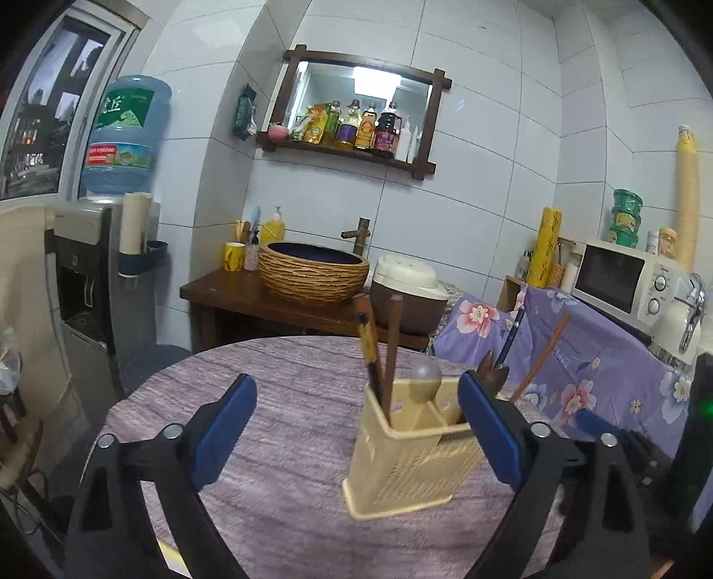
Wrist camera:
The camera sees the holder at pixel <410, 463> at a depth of 0.199 m.
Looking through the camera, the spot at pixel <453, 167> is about 1.069 m away.
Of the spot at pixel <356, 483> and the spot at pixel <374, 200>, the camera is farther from the spot at pixel <374, 200>.
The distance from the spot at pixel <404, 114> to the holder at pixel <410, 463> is 1.263 m.
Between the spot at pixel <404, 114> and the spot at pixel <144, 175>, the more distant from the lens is the spot at pixel <404, 114>.
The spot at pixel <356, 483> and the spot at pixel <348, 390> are 0.228 m apart.
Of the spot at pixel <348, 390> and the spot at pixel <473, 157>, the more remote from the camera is the spot at pixel <473, 157>.
